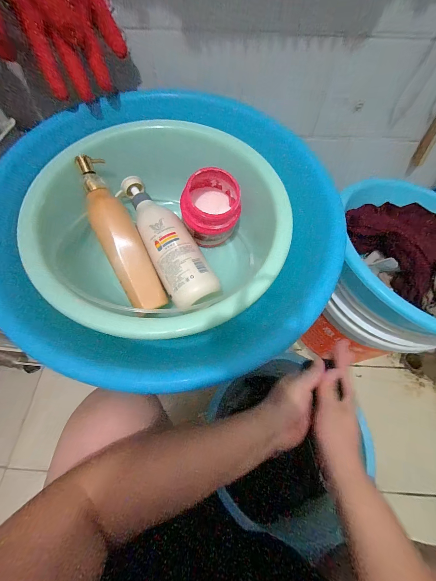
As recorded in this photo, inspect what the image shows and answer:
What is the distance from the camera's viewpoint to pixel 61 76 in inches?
13.27

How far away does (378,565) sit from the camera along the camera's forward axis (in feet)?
0.80

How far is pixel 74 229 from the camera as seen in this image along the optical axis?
37.2 centimetres

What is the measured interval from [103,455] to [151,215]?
32.4 centimetres

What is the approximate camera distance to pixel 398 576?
0.24 meters

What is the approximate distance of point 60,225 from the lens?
0.35 metres

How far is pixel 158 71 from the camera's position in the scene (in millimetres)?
398

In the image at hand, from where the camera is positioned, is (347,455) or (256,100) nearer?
(347,455)

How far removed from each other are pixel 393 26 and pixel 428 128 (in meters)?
0.20

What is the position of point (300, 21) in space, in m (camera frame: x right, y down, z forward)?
(0.122, -0.398, 0.359)

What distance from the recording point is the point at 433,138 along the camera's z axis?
478 millimetres

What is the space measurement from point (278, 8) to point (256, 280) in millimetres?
399

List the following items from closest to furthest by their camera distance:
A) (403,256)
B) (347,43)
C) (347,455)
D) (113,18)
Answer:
1. (347,455)
2. (113,18)
3. (347,43)
4. (403,256)

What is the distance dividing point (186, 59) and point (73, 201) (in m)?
0.29

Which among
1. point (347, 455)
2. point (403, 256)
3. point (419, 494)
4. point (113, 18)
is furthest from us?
point (419, 494)

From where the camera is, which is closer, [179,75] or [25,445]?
[179,75]

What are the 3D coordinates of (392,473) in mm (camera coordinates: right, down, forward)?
(492, 515, 685)

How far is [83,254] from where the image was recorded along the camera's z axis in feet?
1.25

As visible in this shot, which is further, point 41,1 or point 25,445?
point 25,445

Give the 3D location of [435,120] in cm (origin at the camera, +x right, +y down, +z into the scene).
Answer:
(41.1, -32.3, 45.9)

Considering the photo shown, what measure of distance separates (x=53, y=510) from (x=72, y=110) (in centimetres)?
48.8

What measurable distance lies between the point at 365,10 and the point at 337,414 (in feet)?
1.82

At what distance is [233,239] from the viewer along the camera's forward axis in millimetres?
467
